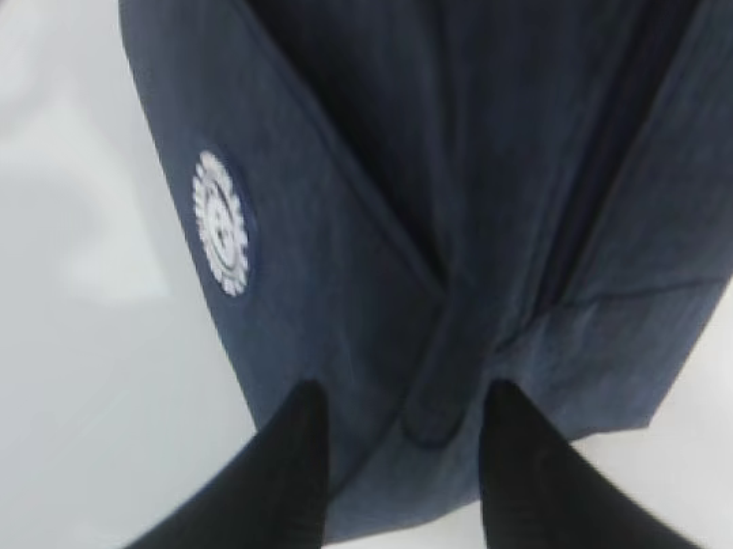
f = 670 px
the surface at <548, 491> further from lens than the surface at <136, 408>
No.
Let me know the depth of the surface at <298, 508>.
9.0 cm.
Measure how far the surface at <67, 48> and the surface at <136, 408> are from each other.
17.1 cm.
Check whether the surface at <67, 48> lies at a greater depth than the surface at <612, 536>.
Yes.
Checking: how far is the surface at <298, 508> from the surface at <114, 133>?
23.7 cm.
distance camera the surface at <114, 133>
28.6 cm.
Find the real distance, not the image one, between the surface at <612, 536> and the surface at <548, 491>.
1.1 cm.
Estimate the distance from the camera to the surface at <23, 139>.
28.7 cm.
